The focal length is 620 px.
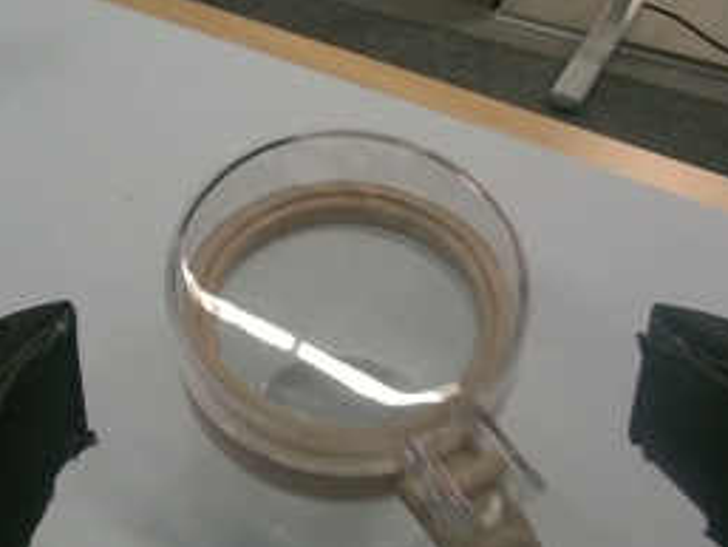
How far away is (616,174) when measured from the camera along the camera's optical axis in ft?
0.99

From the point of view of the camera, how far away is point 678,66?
1.50 metres

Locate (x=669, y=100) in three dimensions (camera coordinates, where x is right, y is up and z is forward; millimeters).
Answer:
(665, 377, 1427)

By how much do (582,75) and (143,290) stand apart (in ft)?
4.41

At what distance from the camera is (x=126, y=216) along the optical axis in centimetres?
27.6

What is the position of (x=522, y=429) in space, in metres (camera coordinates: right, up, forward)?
(0.056, -0.055, 0.223)

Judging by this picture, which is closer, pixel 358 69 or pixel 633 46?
pixel 358 69

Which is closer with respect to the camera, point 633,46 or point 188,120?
point 188,120

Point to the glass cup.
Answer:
(347,335)

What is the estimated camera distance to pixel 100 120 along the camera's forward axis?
31.7 cm

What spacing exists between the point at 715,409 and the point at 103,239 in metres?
0.25

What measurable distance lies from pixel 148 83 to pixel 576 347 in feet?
0.85

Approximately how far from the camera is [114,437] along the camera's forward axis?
0.695 feet

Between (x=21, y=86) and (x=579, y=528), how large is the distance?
0.35m

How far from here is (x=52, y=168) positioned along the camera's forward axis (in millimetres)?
294

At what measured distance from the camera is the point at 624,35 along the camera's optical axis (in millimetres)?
1560

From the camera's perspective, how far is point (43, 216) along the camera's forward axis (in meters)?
0.27

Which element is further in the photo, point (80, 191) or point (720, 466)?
point (80, 191)
